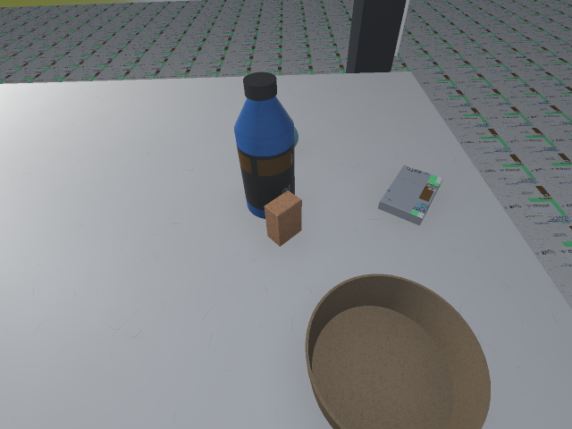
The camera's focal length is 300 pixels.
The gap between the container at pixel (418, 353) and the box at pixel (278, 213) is 0.09m.
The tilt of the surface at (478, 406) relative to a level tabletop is 86 deg.
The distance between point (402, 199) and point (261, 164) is 0.18m.
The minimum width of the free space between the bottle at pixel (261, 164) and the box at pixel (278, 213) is 0.01m.
